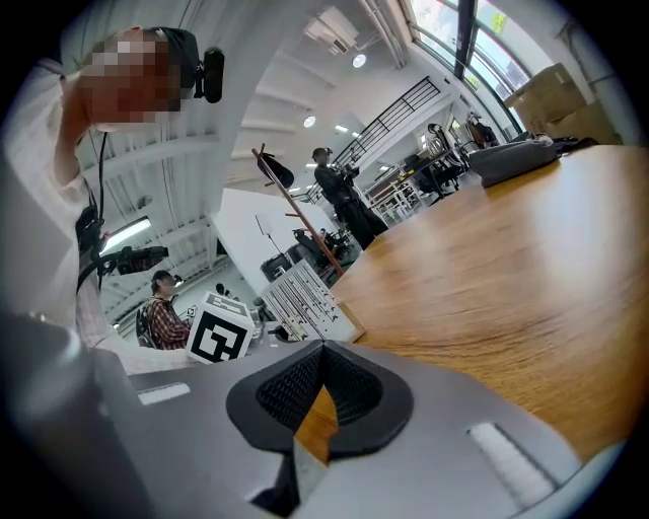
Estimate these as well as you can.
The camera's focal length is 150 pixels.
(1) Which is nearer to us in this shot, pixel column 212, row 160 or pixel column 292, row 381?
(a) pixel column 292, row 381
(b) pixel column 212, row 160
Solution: (a) pixel column 292, row 381
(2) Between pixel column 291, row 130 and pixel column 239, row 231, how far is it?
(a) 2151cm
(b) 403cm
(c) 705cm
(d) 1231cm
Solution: (b) 403cm
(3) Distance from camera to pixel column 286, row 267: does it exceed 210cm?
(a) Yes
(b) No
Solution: (a) Yes
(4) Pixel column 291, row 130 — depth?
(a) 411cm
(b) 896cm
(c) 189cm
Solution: (a) 411cm
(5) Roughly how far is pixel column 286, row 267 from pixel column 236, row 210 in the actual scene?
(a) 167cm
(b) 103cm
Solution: (a) 167cm
